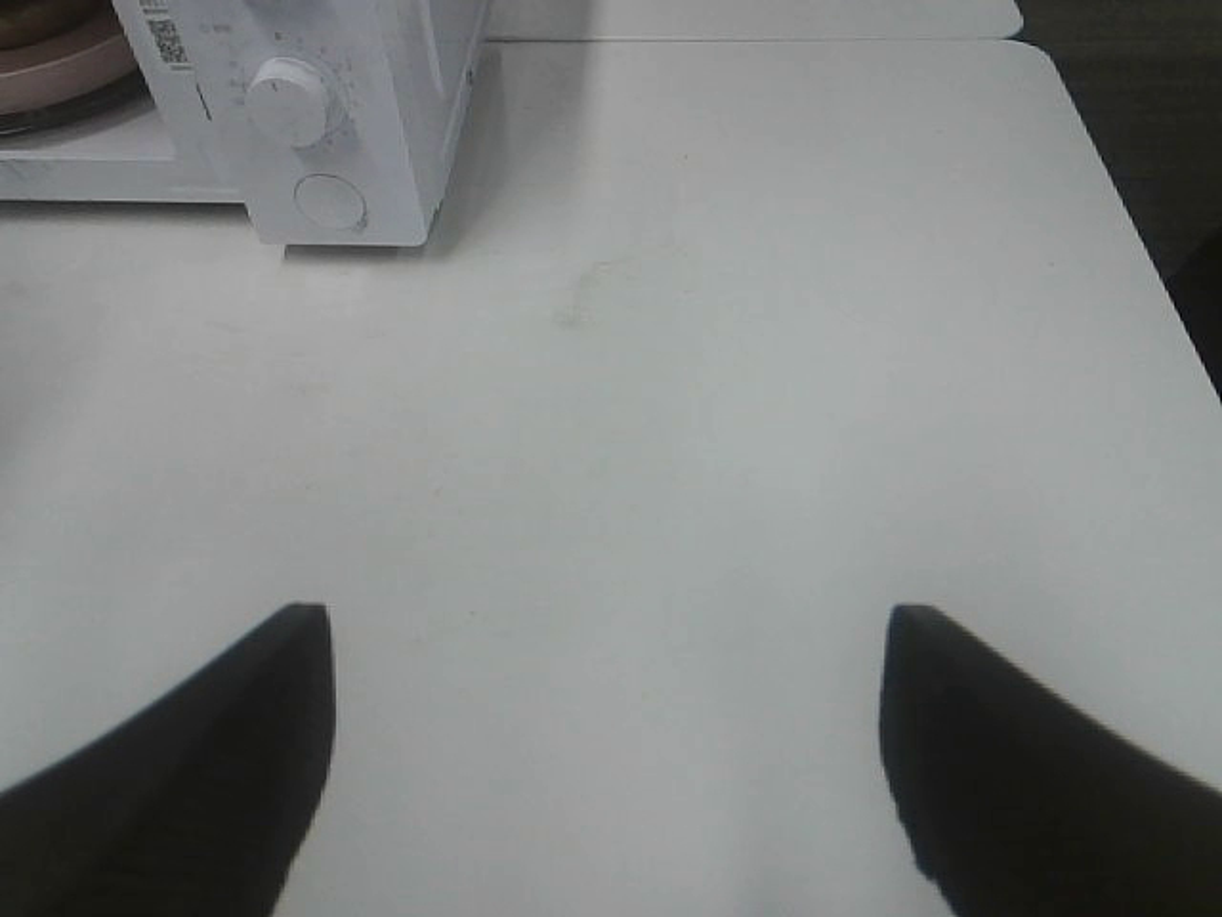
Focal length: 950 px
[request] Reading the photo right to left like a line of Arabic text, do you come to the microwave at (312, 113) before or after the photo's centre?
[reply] After
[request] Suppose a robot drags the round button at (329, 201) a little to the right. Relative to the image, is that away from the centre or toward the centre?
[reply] Toward the centre
